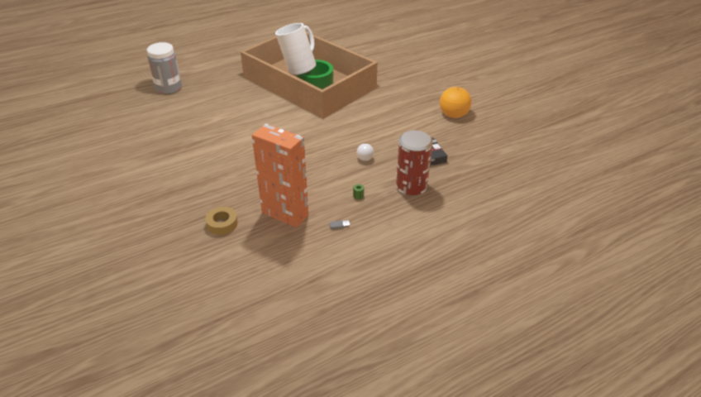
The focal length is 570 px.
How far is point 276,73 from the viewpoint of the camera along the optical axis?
1431 millimetres

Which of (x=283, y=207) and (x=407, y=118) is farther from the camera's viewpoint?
(x=407, y=118)

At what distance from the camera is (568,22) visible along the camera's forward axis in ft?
5.95

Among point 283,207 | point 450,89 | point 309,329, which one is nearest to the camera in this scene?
point 309,329

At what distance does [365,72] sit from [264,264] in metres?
0.62

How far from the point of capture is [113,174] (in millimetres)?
1228

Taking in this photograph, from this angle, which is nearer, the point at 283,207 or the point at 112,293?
the point at 112,293

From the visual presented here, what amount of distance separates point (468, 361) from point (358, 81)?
2.581 feet

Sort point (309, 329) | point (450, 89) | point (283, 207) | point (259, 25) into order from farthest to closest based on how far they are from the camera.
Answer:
point (259, 25), point (450, 89), point (283, 207), point (309, 329)

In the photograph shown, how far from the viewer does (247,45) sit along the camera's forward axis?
1689 mm

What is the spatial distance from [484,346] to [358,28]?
1.17 meters

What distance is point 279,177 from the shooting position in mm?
1042

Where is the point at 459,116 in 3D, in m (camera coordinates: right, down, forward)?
(0.261, -0.197, 1.374)

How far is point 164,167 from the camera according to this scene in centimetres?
124.6

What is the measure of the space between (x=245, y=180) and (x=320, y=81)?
381 mm

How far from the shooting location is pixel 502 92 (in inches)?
58.69

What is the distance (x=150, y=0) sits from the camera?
1936 millimetres

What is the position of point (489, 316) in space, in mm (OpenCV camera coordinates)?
(231, 195, 948)

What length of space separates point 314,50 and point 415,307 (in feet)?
2.91

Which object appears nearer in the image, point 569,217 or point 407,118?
point 569,217

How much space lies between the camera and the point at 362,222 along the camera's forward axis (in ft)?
3.66

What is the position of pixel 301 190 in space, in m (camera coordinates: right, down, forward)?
(-0.092, -0.015, 1.069)

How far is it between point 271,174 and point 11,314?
19.26 inches
